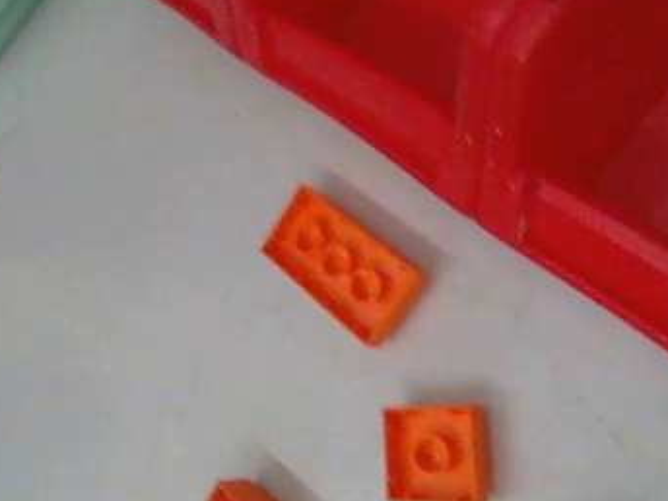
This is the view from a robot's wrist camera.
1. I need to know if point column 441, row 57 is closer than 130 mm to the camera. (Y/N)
N
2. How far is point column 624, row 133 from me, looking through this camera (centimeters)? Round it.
24
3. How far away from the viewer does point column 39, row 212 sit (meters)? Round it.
0.42
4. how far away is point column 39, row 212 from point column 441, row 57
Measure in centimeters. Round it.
25
